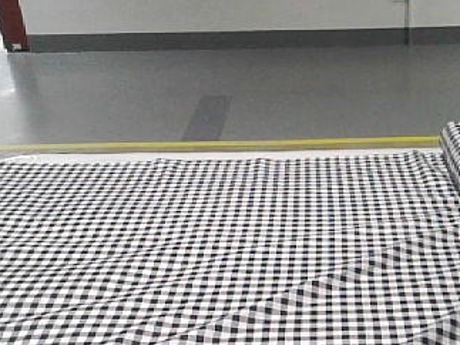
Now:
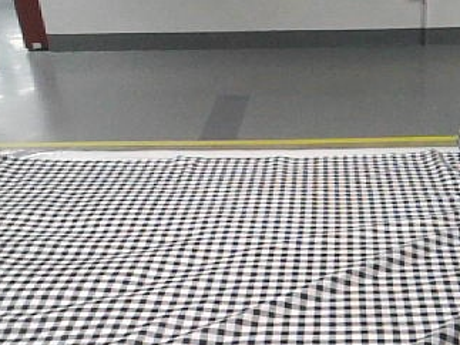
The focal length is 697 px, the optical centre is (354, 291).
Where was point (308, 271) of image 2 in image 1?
[289, 275]
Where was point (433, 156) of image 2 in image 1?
[416, 157]
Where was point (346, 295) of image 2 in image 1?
[328, 300]
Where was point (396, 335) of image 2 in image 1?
[378, 340]
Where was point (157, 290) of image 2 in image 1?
[134, 296]
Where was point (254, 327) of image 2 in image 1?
[234, 333]
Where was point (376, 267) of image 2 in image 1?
[358, 270]
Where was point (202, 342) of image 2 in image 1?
out of view
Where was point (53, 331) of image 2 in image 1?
[27, 340]
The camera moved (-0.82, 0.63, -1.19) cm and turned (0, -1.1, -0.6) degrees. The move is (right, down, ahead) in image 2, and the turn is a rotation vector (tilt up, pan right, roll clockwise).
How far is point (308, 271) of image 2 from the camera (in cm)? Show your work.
In image 1: (289, 275)
Lens distortion: small
Corrected for the turn = (289, 275) rotated by (0, 1.1, 0.6) degrees = (303, 274)
Parallax in x = 303 - 308 = -5 px, too small to triangulate
Estimated depth ≈ 103.6 cm
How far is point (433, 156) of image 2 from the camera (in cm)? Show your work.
In image 1: (416, 157)
Lens distortion: small
Corrected for the turn = (416, 157) rotated by (0, 1.1, 0.6) degrees = (431, 157)
Parallax in x = 431 - 433 = -2 px, too small to triangulate
Estimated depth ≈ 143.5 cm
